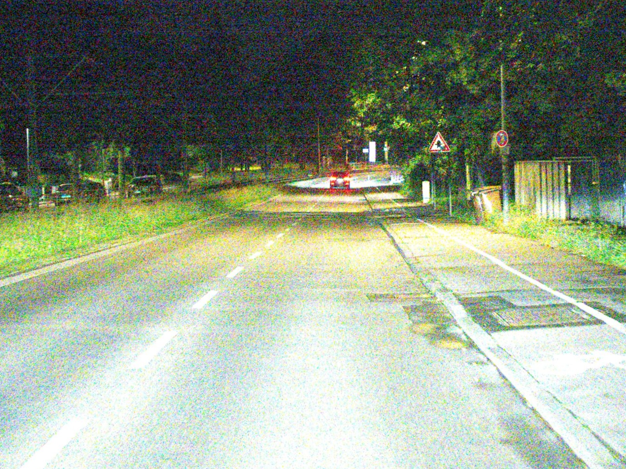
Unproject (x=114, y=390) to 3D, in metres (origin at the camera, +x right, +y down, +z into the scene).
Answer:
(-1.43, 1.11, 11.44)

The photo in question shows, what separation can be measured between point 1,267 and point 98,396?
12.8 metres

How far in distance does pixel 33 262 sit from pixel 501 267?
7423 millimetres

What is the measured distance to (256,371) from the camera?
12737 millimetres

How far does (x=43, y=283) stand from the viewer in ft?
73.6

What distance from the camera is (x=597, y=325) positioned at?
15.5m

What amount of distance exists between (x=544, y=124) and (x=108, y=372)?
153 ft

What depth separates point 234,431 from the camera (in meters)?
9.66

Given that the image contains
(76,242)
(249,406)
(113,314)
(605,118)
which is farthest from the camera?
(605,118)

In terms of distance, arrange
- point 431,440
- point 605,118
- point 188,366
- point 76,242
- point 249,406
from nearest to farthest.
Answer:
point 431,440 < point 249,406 < point 188,366 < point 76,242 < point 605,118

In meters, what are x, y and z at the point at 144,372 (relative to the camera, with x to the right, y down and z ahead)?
(-1.33, 1.08, 12.55)

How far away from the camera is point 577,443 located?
9259 mm

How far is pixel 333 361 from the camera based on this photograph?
13511mm

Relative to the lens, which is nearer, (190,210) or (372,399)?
(372,399)

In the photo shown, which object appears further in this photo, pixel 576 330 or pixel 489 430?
pixel 576 330

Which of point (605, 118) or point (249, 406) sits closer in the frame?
point (249, 406)

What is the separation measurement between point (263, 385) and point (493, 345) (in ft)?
11.8

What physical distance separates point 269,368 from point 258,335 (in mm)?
2789

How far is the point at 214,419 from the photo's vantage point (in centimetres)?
1017

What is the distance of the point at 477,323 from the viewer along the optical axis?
16.5 meters

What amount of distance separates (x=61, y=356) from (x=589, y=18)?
58.8ft

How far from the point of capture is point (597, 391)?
36.6ft

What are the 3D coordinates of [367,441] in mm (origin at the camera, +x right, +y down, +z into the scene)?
(322, 1207, 9359)
